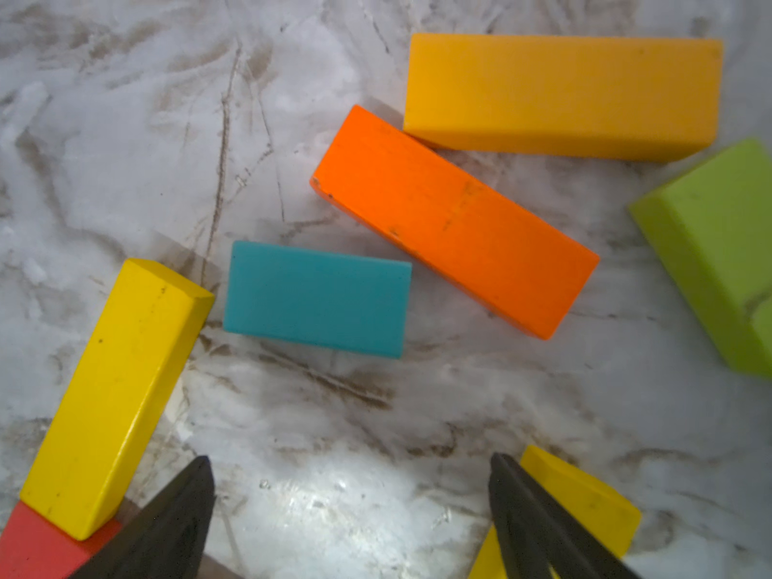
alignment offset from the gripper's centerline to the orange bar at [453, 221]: 3.0 cm to the right, then 6.0 cm up
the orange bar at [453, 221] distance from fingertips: 7.7 cm
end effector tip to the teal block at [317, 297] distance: 5.0 cm
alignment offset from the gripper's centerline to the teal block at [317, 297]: 1.2 cm to the left, then 3.8 cm up
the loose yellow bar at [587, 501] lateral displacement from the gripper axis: 6.7 cm to the right
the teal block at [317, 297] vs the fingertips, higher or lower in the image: higher
